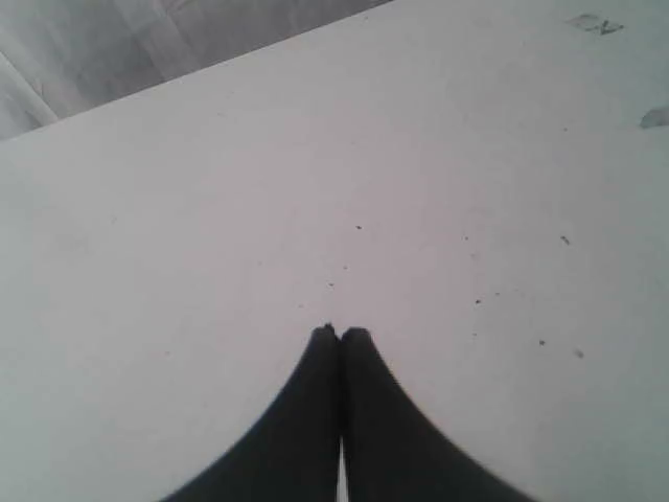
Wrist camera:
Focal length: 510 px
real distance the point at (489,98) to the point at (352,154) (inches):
4.7
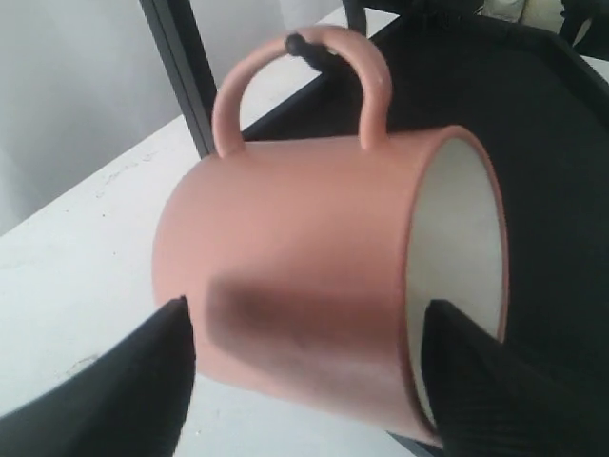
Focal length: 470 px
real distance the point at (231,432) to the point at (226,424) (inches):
0.3
